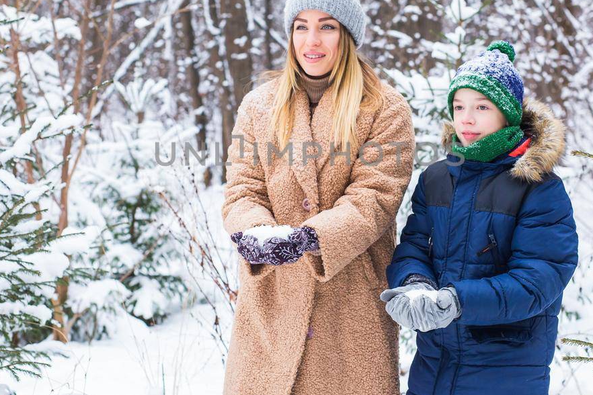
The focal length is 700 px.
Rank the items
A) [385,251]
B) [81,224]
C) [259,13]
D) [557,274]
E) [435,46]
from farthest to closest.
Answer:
1. [259,13]
2. [81,224]
3. [435,46]
4. [385,251]
5. [557,274]

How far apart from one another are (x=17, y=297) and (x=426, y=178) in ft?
4.80

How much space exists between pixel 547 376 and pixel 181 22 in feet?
30.4

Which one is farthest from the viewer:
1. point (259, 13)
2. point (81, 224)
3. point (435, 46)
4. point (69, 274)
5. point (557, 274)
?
point (259, 13)

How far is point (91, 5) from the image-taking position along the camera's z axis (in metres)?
4.29

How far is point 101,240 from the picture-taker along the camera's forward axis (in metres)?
4.35

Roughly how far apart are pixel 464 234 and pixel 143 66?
902 cm

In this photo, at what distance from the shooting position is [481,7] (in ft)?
11.7

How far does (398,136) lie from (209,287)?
10.3 ft

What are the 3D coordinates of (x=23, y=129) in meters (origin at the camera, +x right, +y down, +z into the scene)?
(-1.29, -0.32, 3.32)

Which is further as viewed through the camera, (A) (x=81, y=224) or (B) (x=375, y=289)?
(A) (x=81, y=224)

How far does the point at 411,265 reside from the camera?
1958 millimetres

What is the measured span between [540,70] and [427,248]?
205 inches

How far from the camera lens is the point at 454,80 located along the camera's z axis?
1.97 m

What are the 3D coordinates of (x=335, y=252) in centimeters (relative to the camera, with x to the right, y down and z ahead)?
(10, 14, 184)

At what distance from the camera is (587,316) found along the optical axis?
4.07 meters

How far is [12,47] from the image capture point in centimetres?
371

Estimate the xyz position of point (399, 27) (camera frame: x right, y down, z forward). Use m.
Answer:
(1.09, -1.79, 7.26)

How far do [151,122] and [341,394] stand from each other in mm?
3428

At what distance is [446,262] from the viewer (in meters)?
1.96

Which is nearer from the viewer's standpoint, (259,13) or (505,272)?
(505,272)

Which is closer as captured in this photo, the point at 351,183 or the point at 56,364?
the point at 351,183

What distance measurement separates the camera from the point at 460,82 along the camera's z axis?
196cm
